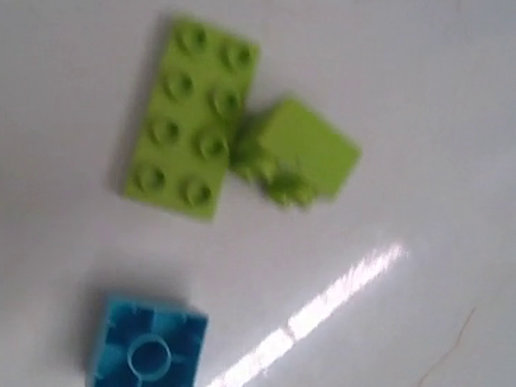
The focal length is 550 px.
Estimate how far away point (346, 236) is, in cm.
20.7
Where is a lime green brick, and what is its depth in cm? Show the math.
Pixel: (206, 70)
Edges: (166, 209), (219, 29)
Size in pixels = sqrt((219 - 166)**2 + (209 - 29)**2) = 188 px
True size ~ 6.3 cm
Depth = focal length * true size / size in pixels = 550 * 6.3 / 188 = 18.4 cm
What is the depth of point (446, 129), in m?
0.22
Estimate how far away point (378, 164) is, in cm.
21.0
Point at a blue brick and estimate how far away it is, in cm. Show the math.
Pixel: (147, 352)
Edges: (96, 344), (196, 365)
Size in pixels = sqrt((196 - 96)**2 + (365 - 344)**2) = 102 px
True size ~ 3.2 cm
Depth = focal length * true size / size in pixels = 550 * 3.2 / 102 = 17.3 cm
